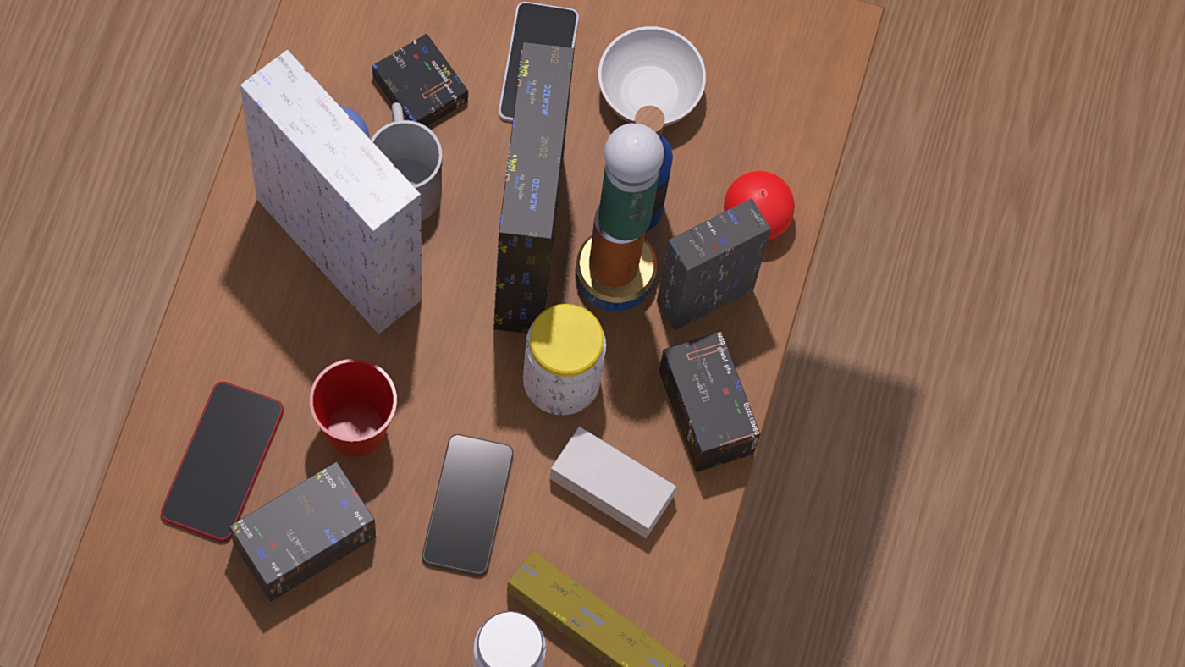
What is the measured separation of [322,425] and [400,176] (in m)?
0.283

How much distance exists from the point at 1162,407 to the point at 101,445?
1.428m

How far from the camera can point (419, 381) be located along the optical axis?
3.096 m

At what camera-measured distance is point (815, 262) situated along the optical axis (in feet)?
13.390

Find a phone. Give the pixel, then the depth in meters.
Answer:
(467,504), 3.045 meters

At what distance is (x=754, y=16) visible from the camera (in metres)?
3.260

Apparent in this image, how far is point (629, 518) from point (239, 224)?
1.725ft

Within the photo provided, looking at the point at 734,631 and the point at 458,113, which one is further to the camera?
the point at 734,631

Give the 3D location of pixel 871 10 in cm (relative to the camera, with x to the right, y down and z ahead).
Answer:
(30.7, -35.5, 326.9)

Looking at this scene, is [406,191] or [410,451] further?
[410,451]

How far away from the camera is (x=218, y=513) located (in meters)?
3.029

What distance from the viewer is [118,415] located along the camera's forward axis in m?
3.957

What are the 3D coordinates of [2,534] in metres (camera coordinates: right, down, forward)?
(-0.773, 0.263, 3.893)

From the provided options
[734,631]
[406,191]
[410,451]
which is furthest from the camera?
[734,631]

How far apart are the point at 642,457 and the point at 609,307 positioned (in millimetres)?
164

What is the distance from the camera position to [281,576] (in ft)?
9.682

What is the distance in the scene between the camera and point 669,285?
3059 millimetres

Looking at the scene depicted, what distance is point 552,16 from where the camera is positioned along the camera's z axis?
127.50 inches
